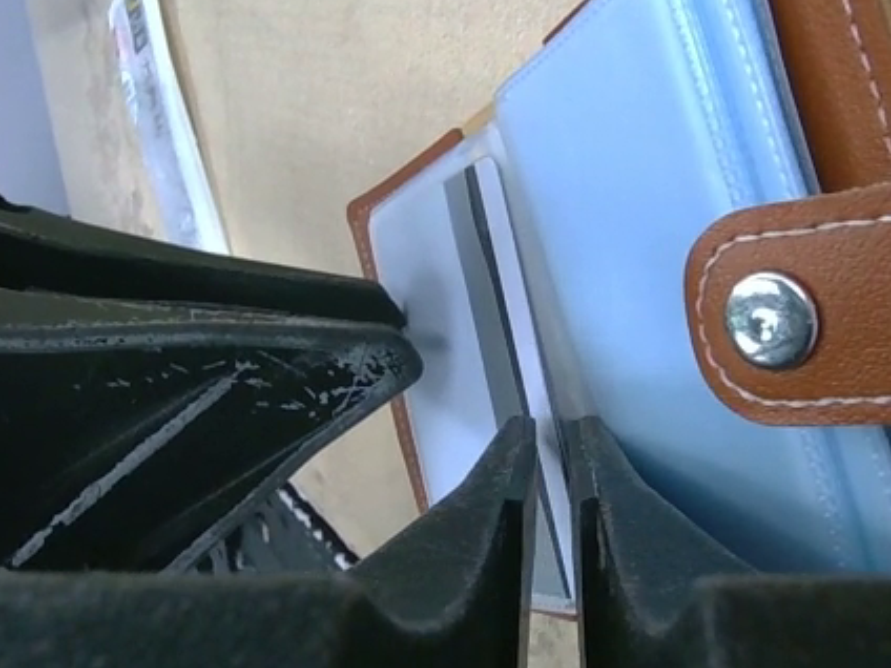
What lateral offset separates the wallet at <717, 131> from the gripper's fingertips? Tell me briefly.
1.9 cm to the right.
